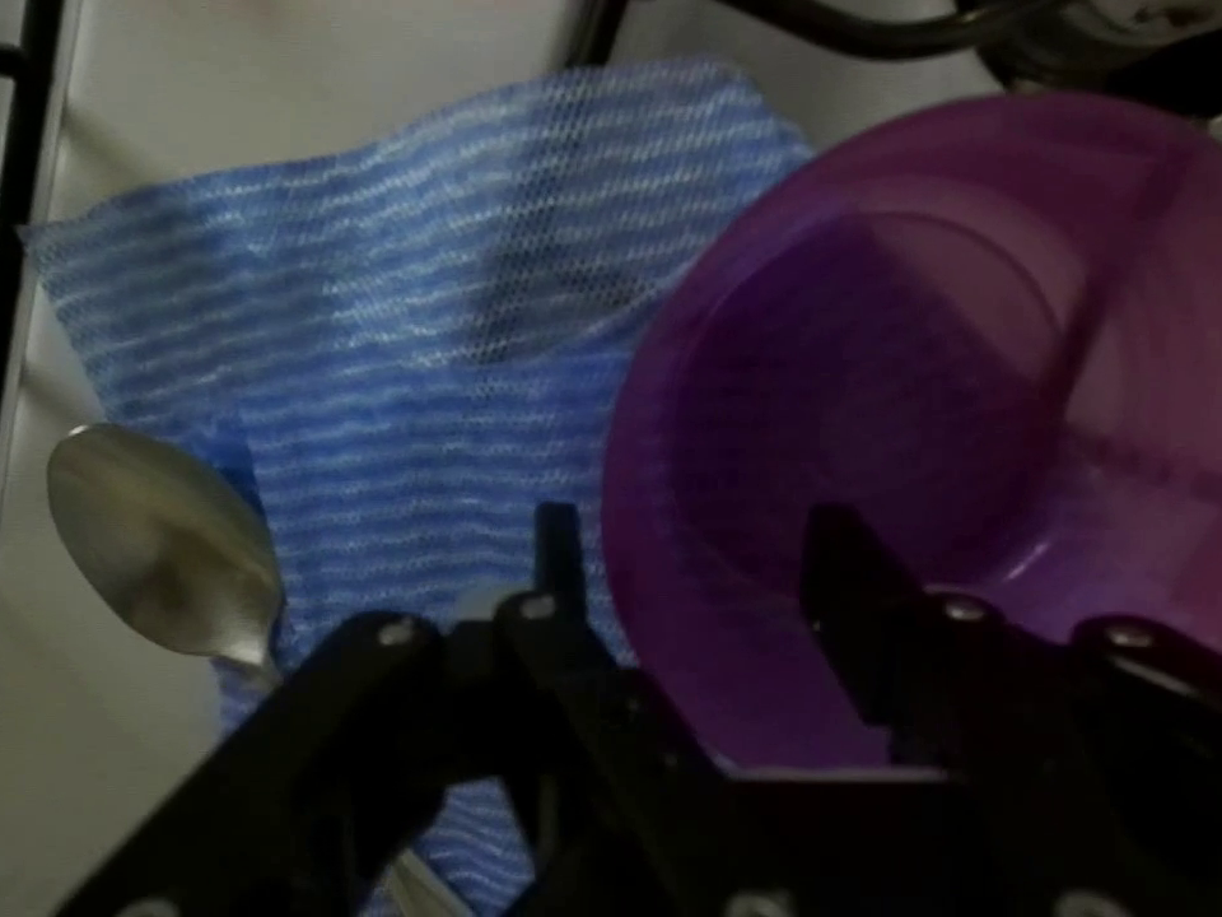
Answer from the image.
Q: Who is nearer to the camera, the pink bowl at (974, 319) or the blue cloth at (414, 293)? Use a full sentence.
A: Between the pink bowl at (974, 319) and the blue cloth at (414, 293), the one closer to the camera is the pink bowl.
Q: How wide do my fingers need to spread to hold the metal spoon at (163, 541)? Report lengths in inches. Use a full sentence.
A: The width of the metal spoon at (163, 541) is 1.6 in.
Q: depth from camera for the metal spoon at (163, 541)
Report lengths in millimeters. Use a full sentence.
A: The camera is separated from the metal spoon at (163, 541) by 212 mm.
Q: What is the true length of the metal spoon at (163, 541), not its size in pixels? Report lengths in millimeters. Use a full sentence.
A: A ruler laid along the metal spoon at (163, 541) would read about 65 mm.
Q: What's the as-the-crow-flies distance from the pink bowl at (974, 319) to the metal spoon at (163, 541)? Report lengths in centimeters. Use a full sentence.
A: The 3D distance between the pink bowl at (974, 319) and the metal spoon at (163, 541) comes to 17.4 cm.
